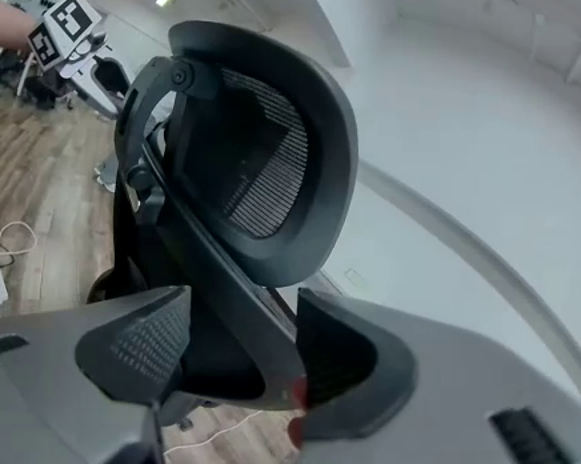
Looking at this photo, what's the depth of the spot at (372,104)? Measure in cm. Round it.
roughly 151 centimeters
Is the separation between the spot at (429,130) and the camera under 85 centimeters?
no
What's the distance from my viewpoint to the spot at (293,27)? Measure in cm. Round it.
roughly 205 centimeters
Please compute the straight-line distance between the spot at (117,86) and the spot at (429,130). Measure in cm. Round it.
roughly 182 centimeters
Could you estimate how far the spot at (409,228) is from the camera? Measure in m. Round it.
roughly 1.55 meters
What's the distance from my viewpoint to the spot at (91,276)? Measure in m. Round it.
roughly 0.82 meters
